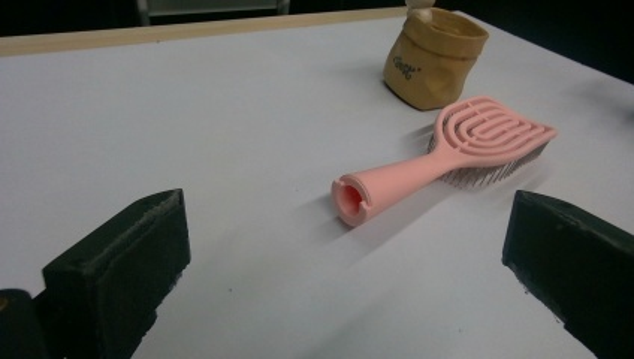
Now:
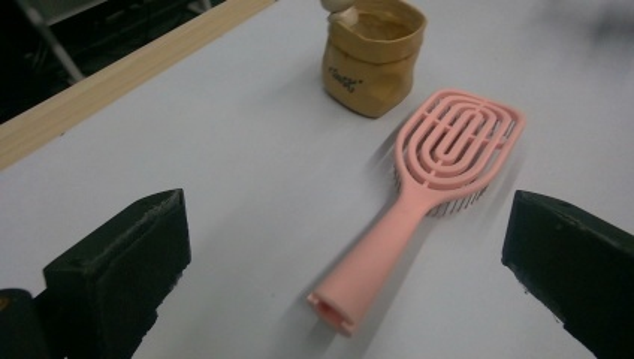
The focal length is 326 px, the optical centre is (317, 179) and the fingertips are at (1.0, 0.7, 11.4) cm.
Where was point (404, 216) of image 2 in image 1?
[433, 162]
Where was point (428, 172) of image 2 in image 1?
[462, 142]
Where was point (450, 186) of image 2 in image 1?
[480, 154]
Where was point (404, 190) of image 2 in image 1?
[437, 147]
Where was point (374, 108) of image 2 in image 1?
[423, 99]
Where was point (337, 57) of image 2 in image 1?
[404, 47]
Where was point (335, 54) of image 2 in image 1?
[404, 44]
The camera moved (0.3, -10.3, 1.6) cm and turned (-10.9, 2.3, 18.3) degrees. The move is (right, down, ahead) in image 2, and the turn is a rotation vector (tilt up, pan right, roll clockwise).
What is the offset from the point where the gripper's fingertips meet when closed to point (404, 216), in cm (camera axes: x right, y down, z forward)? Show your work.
Match in image 1: (433, 162)
Lens distortion: small
Corrected for the turn = (433, 162) rotated by (10.9, -2.3, -18.3) degrees = (401, 65)
Shift in y = 65 - 216 = -151 px
Pixels from centre = 65 - 179 = -114 px
Depth = (focal length * move down - pixels from centre * move ahead) / shift = (326 * (-10.3) - (-114) * 1.6) / (-151) = (-3357.8 - (-182.4)) / (-151) = -3175.4 / (-151) = 21.0 cm
Right of the camera = (x - centre x) * depth / focal length = (404 - 317) * 21.0 / 326 = 5.6 cm
Down from the camera = (y - centre y) * depth / focal length = (216 - 179) * 21.0 / 326 = 2.4 cm
Offset = (right, down, depth) - fingertips = (5.6, 2.4, 21.0) - (1.0, 0.7, 11.4) = (4.6, 1.7, 9.6) cm
If I closed now, would that point be between the fingertips? no
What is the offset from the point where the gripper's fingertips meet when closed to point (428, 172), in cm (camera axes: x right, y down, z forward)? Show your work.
Match in image 1: (462, 142)
Lens distortion: small
Corrected for the turn = (462, 142) rotated by (10.9, -2.3, -18.3) degrees = (425, 35)
Shift in y = 35 - 172 = -137 px
Pixels from centre = 35 - 179 = -144 px
Depth = (focal length * move down - pixels from centre * move ahead) / shift = (326 * (-10.3) - (-144) * 1.6) / (-137) = (-3357.8 - (-230.4)) / (-137) = -3127.4 / (-137) = 22.8 cm
Right of the camera = (x - centre x) * depth / focal length = (428 - 317) * 22.8 / 326 = 7.8 cm
Down from the camera = (y - centre y) * depth / focal length = (172 - 179) * 22.8 / 326 = -0.5 cm
Offset = (right, down, depth) - fingertips = (7.8, -0.5, 22.8) - (1.0, 0.7, 11.4) = (6.8, -1.2, 11.4) cm
If I closed now, would that point be between the fingertips? no
